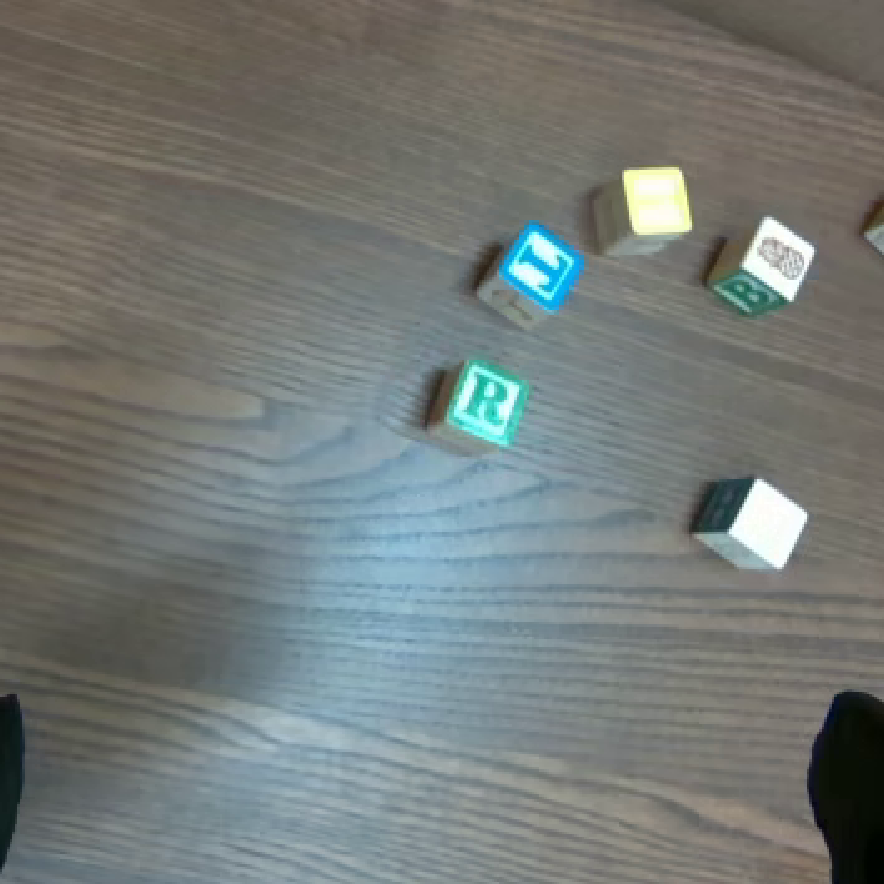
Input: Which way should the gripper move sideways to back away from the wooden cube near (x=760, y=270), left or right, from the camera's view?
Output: Left
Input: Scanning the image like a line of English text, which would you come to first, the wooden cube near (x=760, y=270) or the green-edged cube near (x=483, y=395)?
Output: The green-edged cube
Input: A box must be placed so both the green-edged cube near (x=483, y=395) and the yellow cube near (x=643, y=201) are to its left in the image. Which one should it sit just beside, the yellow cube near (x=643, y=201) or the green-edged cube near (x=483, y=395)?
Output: The yellow cube
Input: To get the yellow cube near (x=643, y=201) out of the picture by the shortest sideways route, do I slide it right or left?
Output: Right
